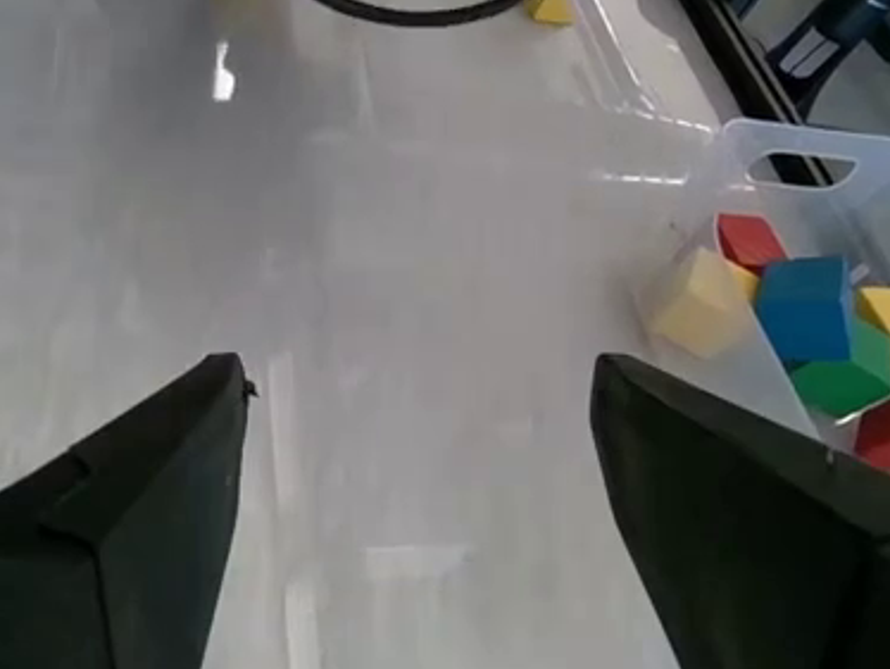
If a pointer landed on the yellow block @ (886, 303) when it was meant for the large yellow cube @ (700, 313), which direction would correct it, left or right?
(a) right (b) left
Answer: b
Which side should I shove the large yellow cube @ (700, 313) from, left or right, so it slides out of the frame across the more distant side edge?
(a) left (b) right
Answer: b
